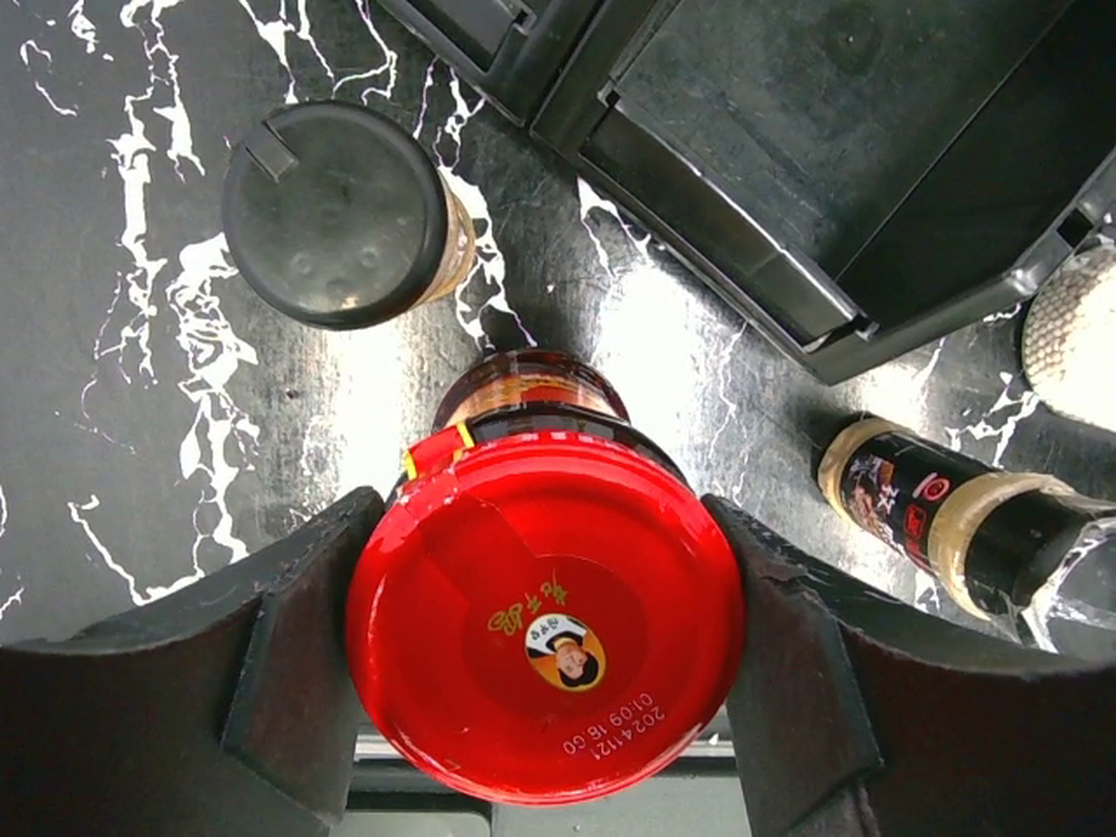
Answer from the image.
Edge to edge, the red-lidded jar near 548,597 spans 63 mm.
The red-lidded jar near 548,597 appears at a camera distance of 105 mm.
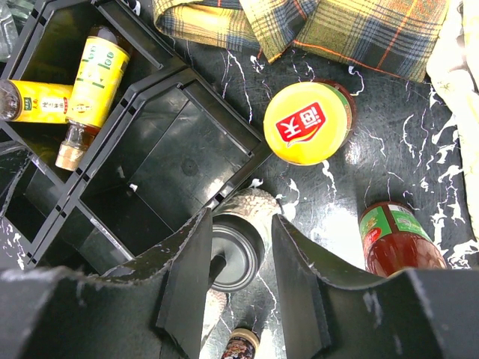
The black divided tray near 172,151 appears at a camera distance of 346 mm.
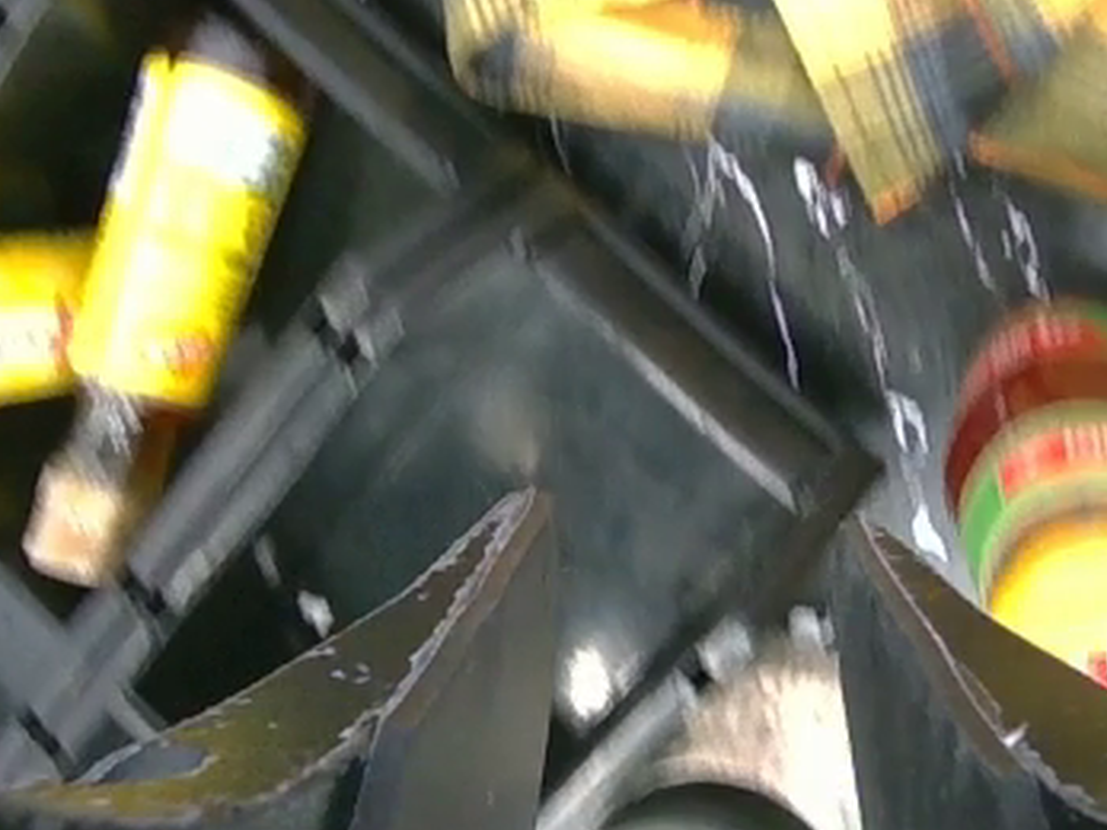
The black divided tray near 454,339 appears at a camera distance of 372 mm.
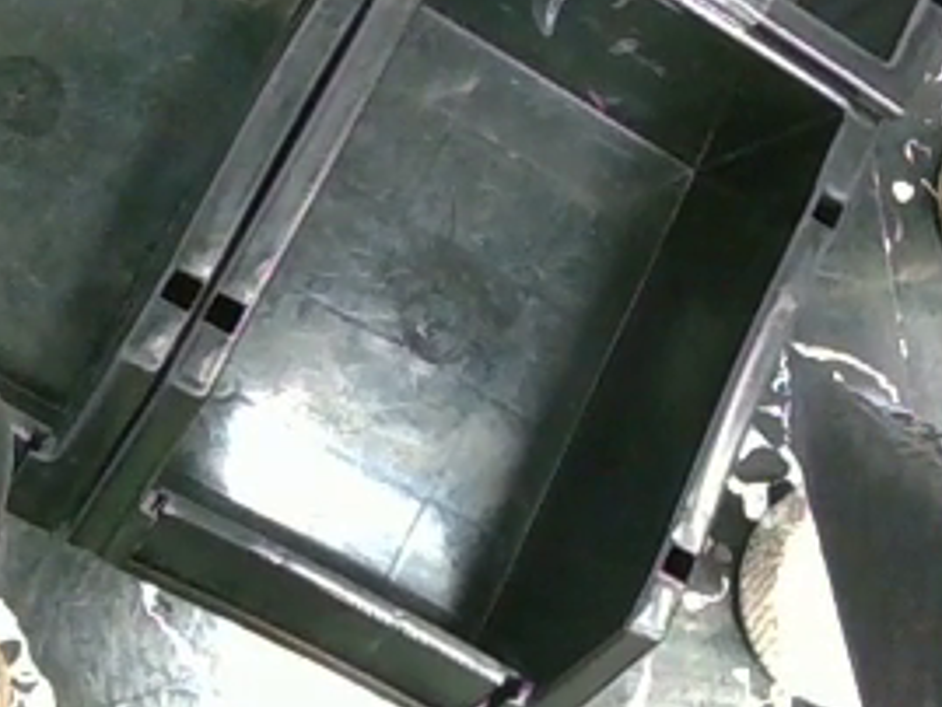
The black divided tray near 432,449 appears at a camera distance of 362 mm.
